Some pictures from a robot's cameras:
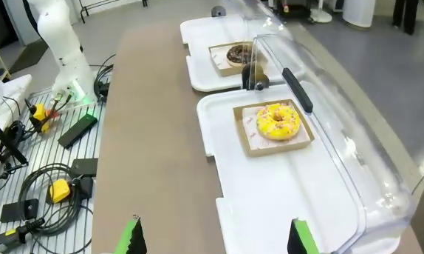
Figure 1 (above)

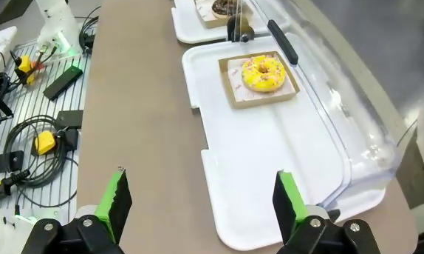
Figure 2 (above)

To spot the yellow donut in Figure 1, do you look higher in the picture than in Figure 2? No
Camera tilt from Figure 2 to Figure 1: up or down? Up
